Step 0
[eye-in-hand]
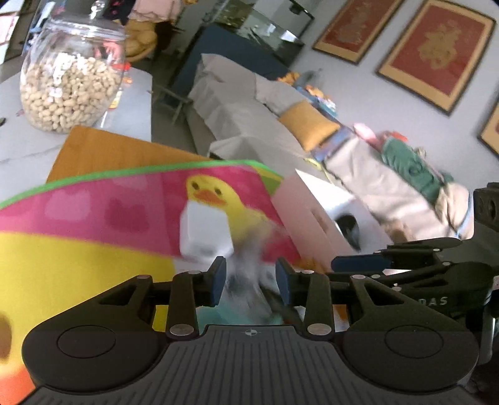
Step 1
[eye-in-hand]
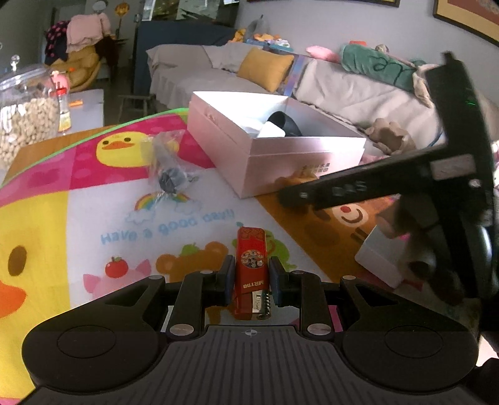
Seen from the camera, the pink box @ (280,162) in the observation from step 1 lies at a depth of 0.243m.
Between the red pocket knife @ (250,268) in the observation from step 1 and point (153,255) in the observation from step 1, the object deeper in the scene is point (153,255) in the observation from step 1.
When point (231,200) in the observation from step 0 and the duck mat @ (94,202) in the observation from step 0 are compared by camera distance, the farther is point (231,200) in the observation from step 0.
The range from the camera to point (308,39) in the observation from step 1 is 1.320m.
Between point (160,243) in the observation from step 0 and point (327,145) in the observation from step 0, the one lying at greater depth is point (327,145) in the observation from step 0.
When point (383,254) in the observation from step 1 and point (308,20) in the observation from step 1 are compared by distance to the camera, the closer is point (383,254) in the observation from step 1.
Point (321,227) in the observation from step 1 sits 0.237m from the camera.
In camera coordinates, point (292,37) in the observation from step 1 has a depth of 1.424m.
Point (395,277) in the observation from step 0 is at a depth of 0.131m.
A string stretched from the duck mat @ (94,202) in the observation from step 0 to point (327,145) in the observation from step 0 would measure 1.350m.
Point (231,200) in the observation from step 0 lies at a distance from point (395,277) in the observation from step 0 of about 0.236m.
